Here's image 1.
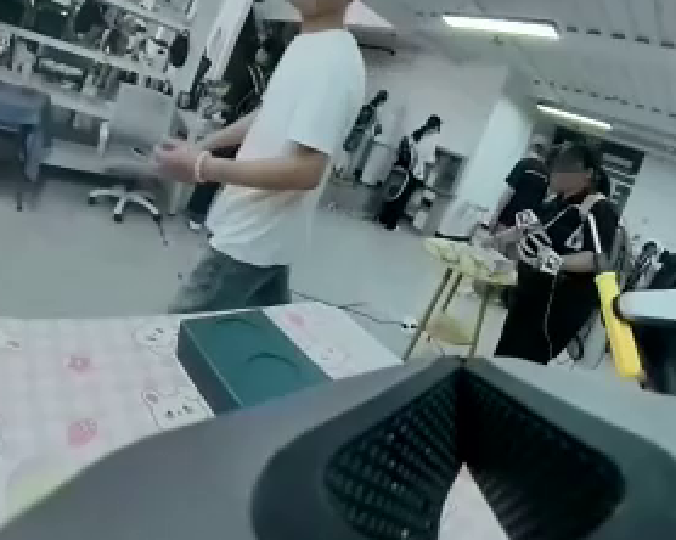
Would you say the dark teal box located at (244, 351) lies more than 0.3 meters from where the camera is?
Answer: Yes.
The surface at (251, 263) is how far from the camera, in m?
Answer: 1.05 meters.
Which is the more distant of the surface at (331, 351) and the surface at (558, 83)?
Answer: The surface at (558, 83).
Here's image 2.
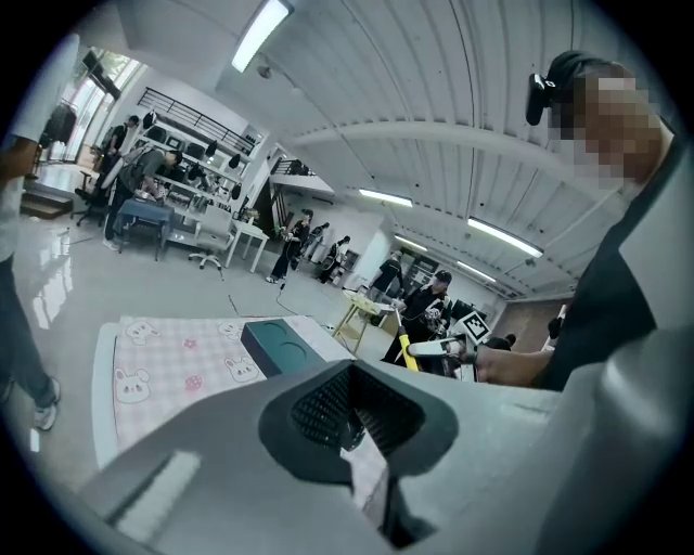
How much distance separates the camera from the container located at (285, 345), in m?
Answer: 0.43 meters.
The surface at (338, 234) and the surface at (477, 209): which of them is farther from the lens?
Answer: The surface at (338, 234).
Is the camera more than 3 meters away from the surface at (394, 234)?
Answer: Yes.
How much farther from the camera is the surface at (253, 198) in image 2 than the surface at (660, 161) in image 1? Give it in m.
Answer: 0.84 meters.
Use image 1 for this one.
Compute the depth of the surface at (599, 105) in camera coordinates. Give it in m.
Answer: 3.56 meters.
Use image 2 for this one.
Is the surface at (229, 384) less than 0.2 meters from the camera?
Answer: No.
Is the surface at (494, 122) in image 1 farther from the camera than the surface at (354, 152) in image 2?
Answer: Yes.
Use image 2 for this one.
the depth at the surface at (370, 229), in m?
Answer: 4.64 meters.
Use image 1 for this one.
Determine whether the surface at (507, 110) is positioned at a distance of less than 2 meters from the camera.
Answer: No.
